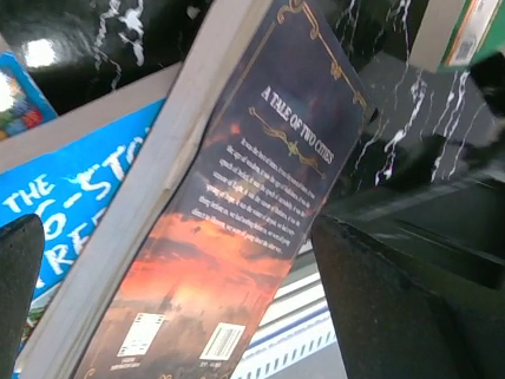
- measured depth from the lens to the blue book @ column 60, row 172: 18 cm
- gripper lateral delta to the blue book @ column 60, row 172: Left: 5 cm
